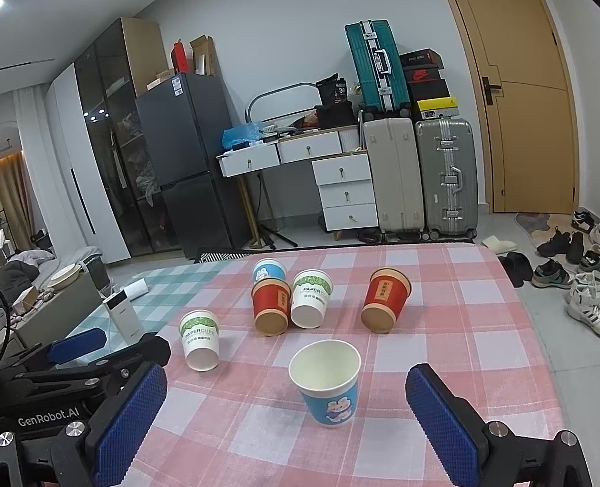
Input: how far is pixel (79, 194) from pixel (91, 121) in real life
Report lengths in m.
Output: 0.85
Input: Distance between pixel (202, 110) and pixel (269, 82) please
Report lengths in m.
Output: 0.59
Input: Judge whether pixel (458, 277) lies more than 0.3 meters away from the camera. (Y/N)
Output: Y.
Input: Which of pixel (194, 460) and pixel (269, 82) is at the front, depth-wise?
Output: pixel (194, 460)
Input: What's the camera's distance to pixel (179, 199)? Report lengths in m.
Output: 2.15
